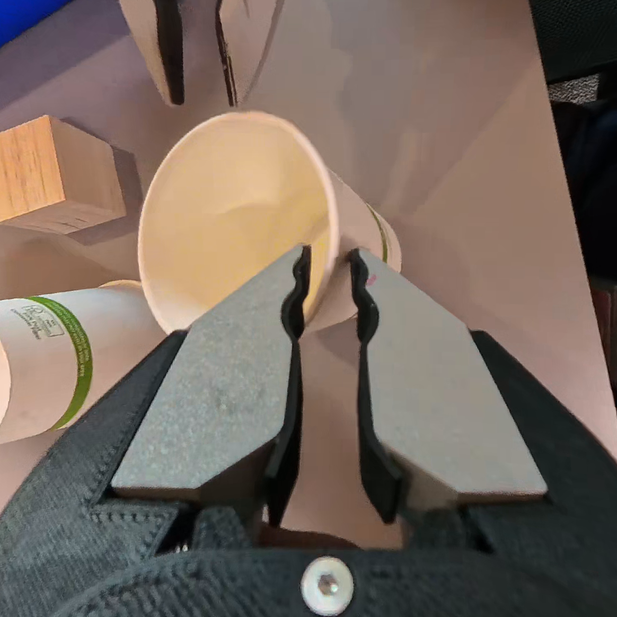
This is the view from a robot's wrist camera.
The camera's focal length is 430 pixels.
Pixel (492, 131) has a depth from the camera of 23 cm.
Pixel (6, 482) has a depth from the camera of 33 cm.
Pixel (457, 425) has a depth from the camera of 7 cm.
